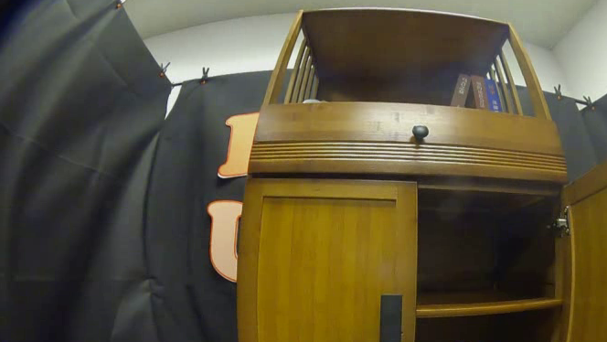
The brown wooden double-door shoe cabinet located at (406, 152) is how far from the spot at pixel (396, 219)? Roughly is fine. 131 millimeters
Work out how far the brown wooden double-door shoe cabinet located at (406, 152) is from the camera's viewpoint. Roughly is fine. 463 millimeters
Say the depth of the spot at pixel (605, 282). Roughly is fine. 209 millimeters
